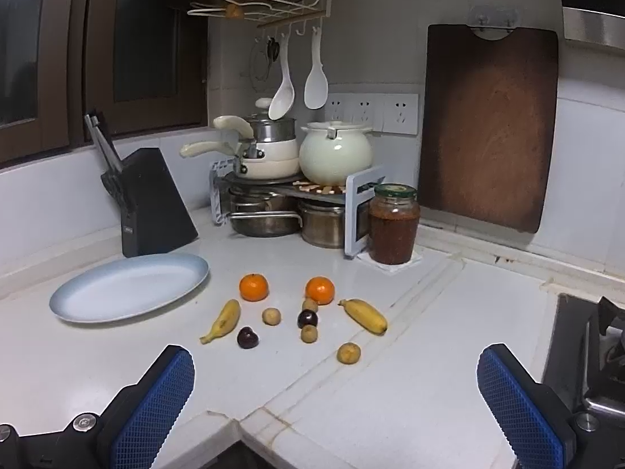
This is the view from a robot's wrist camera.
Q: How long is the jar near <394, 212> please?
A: The estimate for the length of the jar near <394, 212> is 6.0 inches.
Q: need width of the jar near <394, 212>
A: The width of the jar near <394, 212> is 3.5 inches.
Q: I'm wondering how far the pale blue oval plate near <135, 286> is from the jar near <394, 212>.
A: Measured in 3D, the distance from the jar near <394, 212> to the pale blue oval plate near <135, 286> is 19.5 inches.
